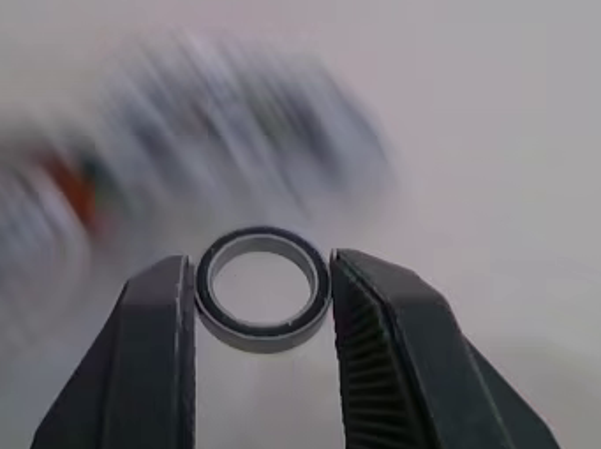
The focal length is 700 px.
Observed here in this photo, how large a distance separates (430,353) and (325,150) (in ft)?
0.436

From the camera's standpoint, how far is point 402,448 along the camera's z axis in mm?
70

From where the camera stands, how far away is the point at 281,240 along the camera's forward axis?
0.340 feet

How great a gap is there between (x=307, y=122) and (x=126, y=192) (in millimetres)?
57

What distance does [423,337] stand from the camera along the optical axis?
0.075 meters

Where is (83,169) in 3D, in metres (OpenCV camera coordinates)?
(-0.061, -0.015, 0.192)

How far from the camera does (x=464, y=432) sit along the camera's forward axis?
0.214 ft

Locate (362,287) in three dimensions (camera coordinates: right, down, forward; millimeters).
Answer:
(7, 8, 86)

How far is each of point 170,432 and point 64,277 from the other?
0.122 m

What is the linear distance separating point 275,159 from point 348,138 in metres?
0.021

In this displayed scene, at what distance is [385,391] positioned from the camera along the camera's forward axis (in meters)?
0.075

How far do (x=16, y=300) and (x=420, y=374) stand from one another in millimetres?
127

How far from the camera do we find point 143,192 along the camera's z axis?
20.1cm

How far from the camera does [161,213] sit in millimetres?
194

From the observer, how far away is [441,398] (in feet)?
0.222

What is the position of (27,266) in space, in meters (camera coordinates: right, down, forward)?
(-0.068, 0.011, 0.168)

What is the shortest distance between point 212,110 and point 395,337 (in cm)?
15.1

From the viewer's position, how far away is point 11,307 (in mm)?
166
